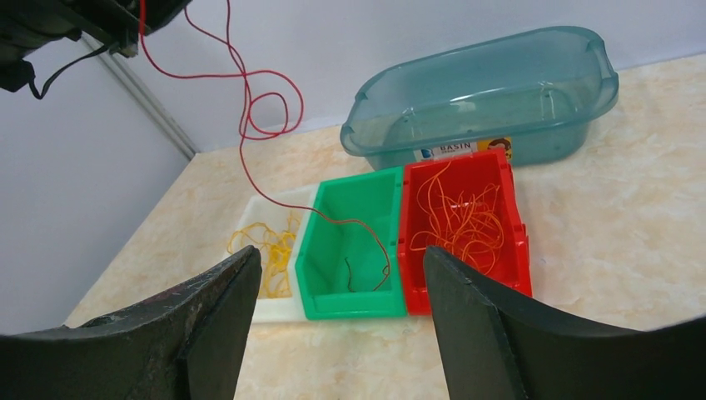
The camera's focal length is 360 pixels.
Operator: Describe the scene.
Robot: Three small open bins, white, green and red, sit side by side on a light surface, with a larger translucent blue-green basin behind them. The white and red bins hold thin yellow and orange strands, and a long red cord hangs down from the upper left into the green bin. Two dark gripper fingers show at the bottom.
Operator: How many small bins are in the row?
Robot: Three
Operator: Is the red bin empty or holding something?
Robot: Holding thin orange strands
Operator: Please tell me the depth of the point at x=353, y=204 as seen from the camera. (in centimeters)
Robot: Roughly 50.4 centimeters
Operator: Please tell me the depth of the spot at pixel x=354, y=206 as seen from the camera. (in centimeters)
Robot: Roughly 50.6 centimeters
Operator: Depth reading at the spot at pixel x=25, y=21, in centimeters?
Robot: Roughly 23.2 centimeters
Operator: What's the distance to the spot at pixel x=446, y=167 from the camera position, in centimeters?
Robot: Roughly 43.6 centimeters
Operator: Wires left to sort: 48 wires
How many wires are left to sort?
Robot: There are 48 wires left to sort.
